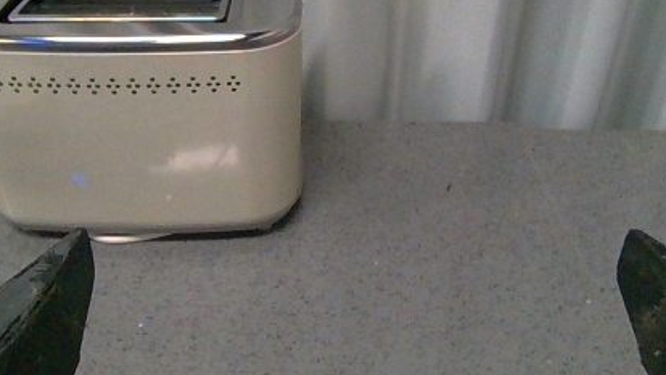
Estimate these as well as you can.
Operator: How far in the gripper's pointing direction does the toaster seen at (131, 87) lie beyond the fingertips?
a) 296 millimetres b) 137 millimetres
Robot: a
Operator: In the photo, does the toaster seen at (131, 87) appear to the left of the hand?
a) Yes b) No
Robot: a
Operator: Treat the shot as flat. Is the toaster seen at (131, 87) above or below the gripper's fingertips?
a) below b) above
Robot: b
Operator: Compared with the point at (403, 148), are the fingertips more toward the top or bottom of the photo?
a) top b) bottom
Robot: b
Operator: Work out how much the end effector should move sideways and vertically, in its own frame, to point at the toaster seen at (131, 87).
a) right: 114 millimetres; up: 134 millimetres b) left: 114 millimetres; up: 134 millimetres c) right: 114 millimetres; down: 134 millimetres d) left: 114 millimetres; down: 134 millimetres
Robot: d
